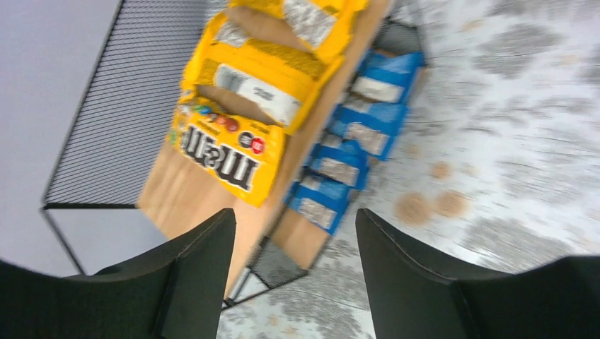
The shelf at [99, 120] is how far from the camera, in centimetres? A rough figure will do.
About 44 cm
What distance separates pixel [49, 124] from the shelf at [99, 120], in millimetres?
About 62 mm
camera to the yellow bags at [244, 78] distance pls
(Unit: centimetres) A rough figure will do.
About 23 cm
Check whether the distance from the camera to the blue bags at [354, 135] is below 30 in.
Yes
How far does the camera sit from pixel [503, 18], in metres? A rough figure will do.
About 0.32 m
